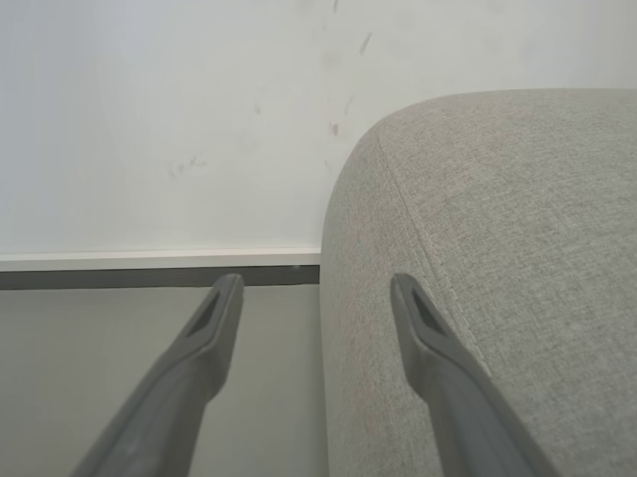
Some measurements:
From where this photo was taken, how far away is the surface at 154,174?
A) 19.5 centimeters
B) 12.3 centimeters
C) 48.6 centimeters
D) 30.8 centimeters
C)
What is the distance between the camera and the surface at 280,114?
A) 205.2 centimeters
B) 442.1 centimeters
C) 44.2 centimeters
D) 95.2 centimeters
C)
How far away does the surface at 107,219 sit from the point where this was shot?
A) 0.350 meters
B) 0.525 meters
B)
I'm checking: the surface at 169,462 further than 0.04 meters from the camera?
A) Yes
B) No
A)
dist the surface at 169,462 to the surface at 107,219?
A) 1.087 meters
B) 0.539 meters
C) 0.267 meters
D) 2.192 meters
B)
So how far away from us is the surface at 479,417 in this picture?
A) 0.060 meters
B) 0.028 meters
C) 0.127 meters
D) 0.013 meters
A)
